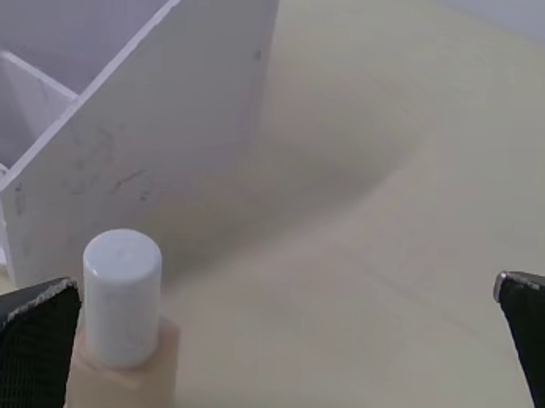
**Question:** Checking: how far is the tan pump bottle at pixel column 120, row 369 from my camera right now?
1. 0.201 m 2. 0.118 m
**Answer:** 1

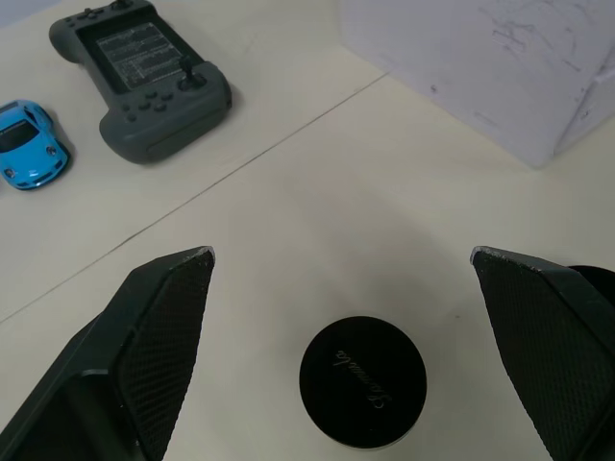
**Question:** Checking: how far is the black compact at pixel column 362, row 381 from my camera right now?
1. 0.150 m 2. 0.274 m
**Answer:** 1

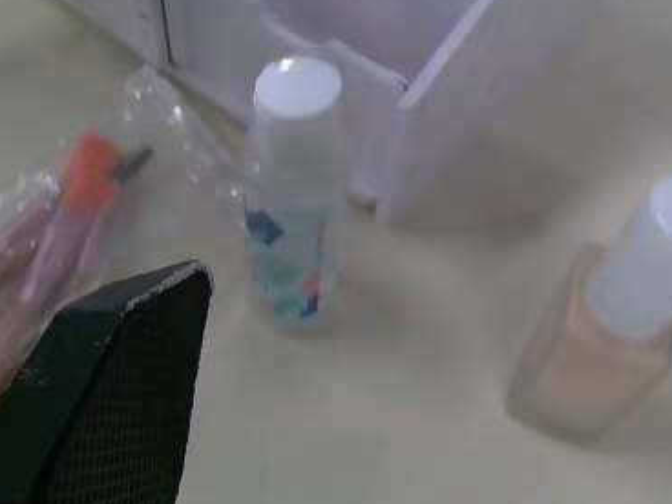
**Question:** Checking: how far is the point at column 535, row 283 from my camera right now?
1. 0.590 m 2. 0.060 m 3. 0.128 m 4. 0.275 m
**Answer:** 4

